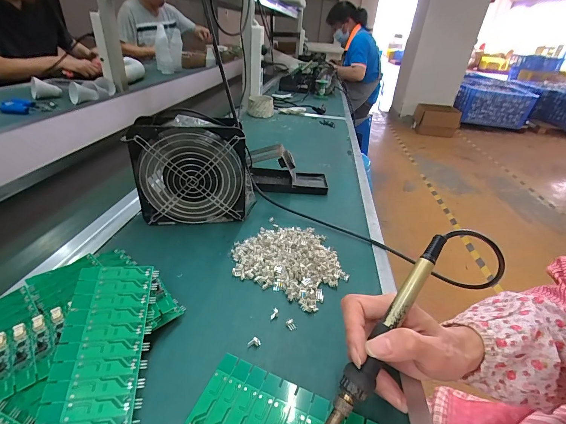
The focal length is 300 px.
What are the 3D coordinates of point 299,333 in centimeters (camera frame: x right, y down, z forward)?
(1.7, 12.5, 30.3)

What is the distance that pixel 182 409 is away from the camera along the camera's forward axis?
0.23 meters

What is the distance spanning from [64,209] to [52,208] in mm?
18

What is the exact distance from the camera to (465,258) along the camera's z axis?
1.76 meters

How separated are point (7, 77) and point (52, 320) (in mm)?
1671

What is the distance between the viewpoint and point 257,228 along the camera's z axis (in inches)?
18.42

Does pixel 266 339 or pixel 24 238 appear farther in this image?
pixel 24 238

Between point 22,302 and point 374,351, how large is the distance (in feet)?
1.07

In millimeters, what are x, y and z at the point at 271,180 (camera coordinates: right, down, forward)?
(-25, -65, 613)

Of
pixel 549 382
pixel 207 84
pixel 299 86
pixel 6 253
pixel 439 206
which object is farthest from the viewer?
pixel 439 206

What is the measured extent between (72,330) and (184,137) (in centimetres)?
24.6

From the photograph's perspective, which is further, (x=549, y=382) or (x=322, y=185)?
(x=322, y=185)

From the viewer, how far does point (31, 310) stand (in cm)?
27.9

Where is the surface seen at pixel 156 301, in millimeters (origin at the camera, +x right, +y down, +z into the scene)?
(-123, 87, 287)

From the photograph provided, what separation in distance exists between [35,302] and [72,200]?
34.6 cm

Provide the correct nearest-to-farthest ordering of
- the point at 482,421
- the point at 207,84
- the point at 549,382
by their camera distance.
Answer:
the point at 549,382, the point at 482,421, the point at 207,84

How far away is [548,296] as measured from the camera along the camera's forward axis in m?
0.31

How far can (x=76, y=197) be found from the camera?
574 mm

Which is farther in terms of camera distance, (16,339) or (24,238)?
(24,238)

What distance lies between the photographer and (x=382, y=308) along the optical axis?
23.1 centimetres

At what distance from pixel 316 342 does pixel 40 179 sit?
59.1 cm

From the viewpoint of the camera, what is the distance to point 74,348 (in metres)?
0.24

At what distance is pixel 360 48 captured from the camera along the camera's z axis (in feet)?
6.82
